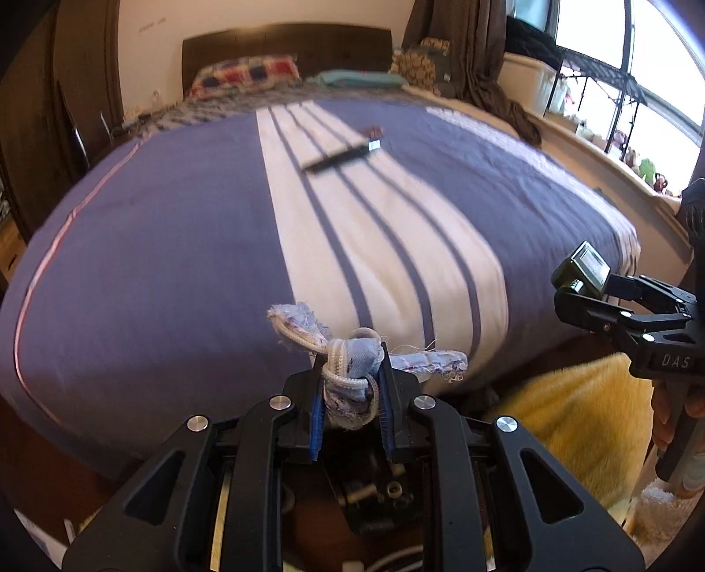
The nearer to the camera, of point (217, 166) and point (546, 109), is point (217, 166).
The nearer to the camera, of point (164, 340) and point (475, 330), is point (164, 340).
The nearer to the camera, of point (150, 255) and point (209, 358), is point (209, 358).
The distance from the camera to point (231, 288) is 20cm.
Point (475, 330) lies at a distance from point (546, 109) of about 156cm.
